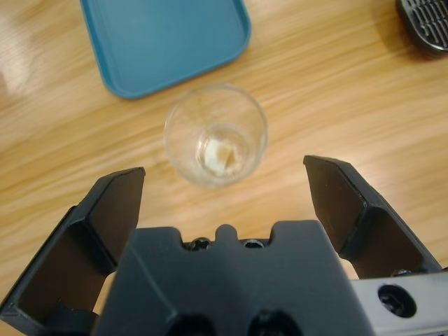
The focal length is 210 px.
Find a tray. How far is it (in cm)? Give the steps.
Pixel: (151, 45)
Edges: (94, 49), (244, 49)
Size in pixels = 244 - 94 = 150 px
Physical size ~ 17.1 cm
Depth = focal length * physical size / size in pixels = 210 * 17.1 / 150 = 23.9 cm
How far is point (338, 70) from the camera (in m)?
0.214
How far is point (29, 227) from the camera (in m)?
0.246
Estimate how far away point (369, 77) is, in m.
0.210
